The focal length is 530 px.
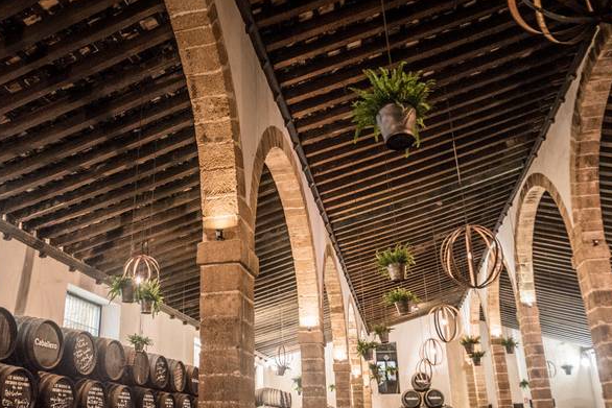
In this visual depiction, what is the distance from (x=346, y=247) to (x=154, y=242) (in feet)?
15.2

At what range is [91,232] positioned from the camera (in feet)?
28.6

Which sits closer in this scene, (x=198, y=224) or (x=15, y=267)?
(x=15, y=267)

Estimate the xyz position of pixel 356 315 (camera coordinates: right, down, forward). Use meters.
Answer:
(1.39, 3.16, 14.88)

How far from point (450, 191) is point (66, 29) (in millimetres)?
7424

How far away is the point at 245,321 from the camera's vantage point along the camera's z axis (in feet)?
12.6

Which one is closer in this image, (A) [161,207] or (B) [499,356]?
(A) [161,207]

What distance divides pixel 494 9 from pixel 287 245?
6.82 metres

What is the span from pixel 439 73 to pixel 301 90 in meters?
1.80

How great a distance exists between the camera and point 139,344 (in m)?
8.33

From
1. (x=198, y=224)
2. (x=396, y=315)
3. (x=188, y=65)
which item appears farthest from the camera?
(x=396, y=315)

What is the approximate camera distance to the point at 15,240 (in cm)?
780

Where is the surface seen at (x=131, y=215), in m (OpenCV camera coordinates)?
(-2.98, 0.20, 8.69)

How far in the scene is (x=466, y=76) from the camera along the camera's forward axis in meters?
7.09

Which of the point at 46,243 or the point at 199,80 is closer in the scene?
the point at 199,80

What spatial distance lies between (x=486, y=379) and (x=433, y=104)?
49.5 feet

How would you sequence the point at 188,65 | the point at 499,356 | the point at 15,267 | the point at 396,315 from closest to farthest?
the point at 188,65 < the point at 15,267 < the point at 499,356 < the point at 396,315

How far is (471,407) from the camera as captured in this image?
17179mm

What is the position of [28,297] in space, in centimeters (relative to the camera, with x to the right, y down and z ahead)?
(-439, 148, 789)

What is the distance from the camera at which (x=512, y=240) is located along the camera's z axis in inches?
413

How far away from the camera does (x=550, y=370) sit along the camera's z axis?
1964 centimetres

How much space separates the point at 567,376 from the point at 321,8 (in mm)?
19361

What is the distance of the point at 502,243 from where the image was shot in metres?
11.9
